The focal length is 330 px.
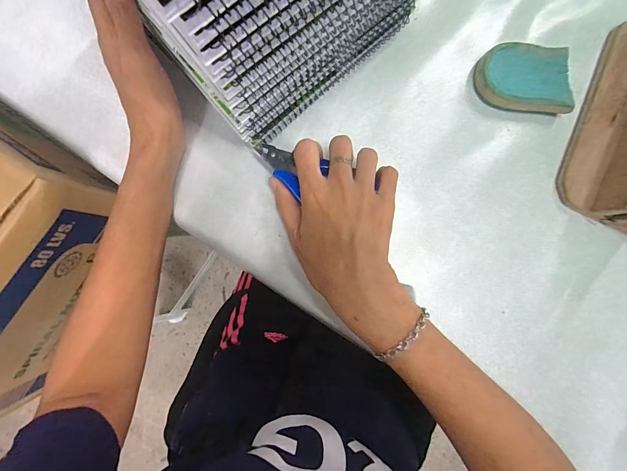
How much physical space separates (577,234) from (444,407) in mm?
216

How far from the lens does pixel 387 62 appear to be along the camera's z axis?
31.4 centimetres

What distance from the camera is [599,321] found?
0.307 metres

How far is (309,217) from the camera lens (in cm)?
25.5

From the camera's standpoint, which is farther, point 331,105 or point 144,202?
point 331,105

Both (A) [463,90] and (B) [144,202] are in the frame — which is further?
(A) [463,90]

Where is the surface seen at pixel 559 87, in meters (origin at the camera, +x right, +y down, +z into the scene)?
(0.234, -0.140, 0.309)

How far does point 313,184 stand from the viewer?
25.8cm

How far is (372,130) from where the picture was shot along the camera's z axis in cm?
31.1

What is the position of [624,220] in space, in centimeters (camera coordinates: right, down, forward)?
(28.1, -1.4, 29.4)

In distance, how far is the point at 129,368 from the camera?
0.287m

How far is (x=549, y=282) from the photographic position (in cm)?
31.1

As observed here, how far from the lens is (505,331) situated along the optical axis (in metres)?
0.307

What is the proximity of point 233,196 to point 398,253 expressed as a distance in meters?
0.164

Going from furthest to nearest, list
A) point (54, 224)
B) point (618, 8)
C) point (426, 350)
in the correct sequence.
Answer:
point (618, 8), point (54, 224), point (426, 350)

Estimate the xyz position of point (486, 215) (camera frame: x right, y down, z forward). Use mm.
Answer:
(167, -19, 312)

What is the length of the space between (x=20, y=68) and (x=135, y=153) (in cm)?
16.0

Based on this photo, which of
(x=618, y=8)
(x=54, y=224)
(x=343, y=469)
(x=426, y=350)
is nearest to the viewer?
(x=426, y=350)

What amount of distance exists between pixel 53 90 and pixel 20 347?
27.7cm

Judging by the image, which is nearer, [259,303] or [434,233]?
[434,233]

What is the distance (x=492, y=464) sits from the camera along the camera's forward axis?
23.2 centimetres

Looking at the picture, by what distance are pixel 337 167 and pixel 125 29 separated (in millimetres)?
181

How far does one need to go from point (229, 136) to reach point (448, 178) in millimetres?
214
